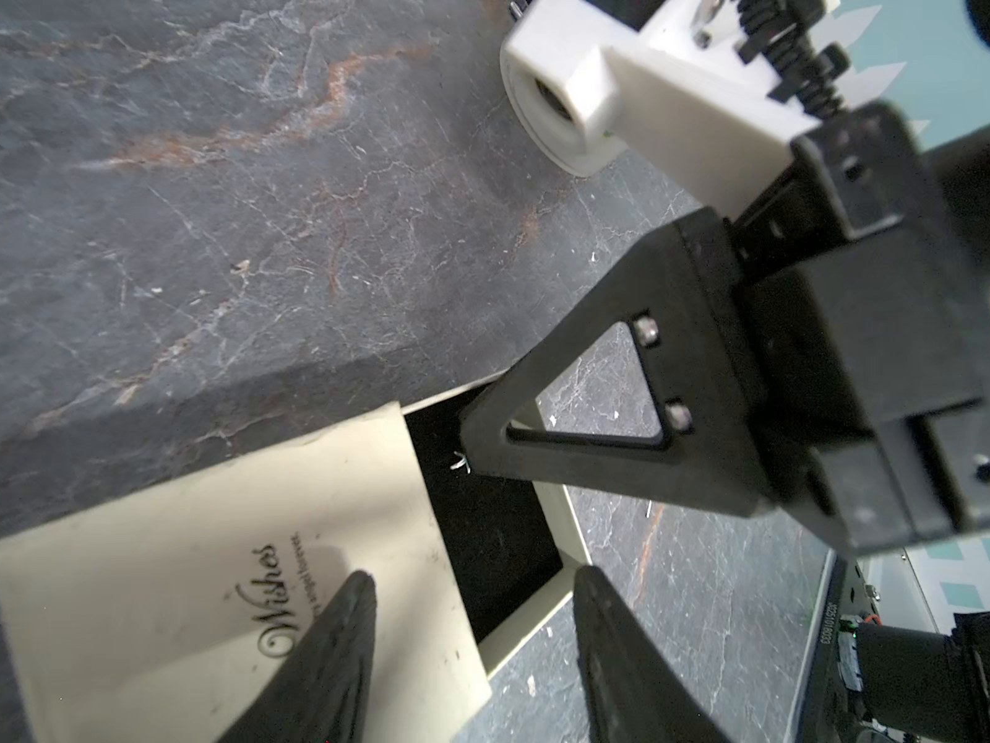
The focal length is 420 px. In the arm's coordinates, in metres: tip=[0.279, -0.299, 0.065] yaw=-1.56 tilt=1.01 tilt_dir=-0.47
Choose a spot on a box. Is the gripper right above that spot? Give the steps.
Box: pixel (159, 597)
Going straight down, the gripper lands at: (431, 588)
Offset right in the picture ≈ -0.059 m
Offset up in the picture ≈ 0.003 m
Picture right, in the arm's axes = (cos(yaw), sin(yaw)) = (cos(-1.56), sin(-1.56)) = (0.011, -1.000)
Picture up, in the arm's axes = (-sin(yaw), cos(yaw)) = (1.000, 0.011)
Move = offset right × picture right + offset up × picture up = -0.059 × (0.011, -1.000) + 0.003 × (1.000, 0.011) = (0.002, 0.059) m
New position = tip + move = (0.279, -0.299) + (0.002, 0.059) = (0.281, -0.240) m
Length of the move = √(0.002² + 0.059²) = 0.059 m
Lined up (within 0.02 m)? 0.059 ≥ 0.02, so no
